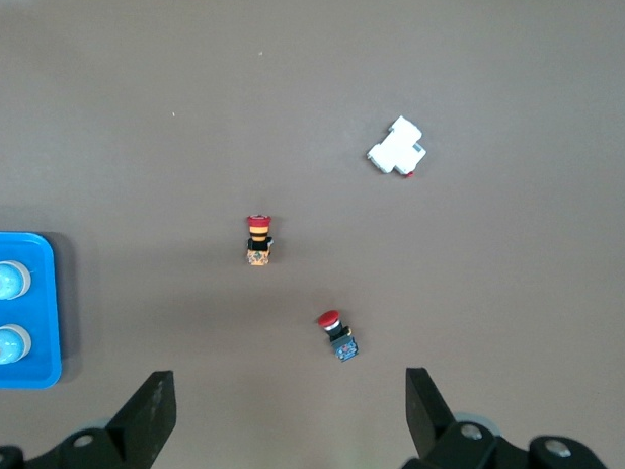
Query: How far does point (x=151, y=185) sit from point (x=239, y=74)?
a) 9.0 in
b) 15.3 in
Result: a
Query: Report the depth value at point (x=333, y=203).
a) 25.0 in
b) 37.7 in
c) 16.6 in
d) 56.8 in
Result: a
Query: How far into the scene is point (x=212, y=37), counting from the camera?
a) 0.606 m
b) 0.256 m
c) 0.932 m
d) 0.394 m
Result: a
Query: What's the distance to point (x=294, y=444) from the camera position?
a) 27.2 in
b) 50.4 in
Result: a
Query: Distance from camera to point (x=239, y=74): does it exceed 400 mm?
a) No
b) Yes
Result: b
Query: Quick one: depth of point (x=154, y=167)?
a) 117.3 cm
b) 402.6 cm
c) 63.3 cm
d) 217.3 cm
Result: c
